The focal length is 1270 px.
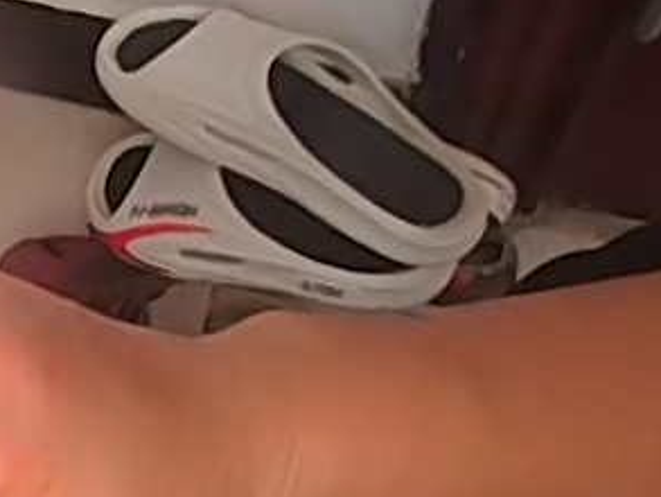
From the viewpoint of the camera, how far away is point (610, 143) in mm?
975

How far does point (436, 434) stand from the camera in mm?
303

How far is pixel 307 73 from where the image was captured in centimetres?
84.9

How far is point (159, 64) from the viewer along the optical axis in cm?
78.2

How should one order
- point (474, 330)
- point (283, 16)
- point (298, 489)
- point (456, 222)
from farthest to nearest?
1. point (283, 16)
2. point (456, 222)
3. point (474, 330)
4. point (298, 489)

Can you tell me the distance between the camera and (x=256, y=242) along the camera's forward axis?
31.80 inches

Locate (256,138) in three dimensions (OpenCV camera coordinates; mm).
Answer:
(-46, -67, 779)

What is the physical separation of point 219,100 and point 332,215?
0.325ft

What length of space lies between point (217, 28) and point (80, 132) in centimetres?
22.2

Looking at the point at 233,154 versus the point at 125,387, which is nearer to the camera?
the point at 125,387

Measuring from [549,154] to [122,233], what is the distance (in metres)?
0.336

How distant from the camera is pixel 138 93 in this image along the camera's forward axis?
78.4 cm

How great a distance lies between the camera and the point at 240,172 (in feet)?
2.642

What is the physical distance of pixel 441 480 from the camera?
1.001ft

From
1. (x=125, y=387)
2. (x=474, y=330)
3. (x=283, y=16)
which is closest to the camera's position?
(x=125, y=387)

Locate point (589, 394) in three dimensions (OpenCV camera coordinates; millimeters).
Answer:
(62, 35, 320)

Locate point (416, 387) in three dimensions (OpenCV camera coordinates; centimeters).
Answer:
(1.9, 3.2, 30.3)

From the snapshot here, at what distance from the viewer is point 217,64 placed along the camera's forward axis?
0.790 meters

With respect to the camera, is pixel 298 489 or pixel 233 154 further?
pixel 233 154

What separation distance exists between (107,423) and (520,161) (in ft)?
2.490

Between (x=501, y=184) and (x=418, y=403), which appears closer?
(x=418, y=403)

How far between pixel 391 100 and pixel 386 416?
0.544 meters
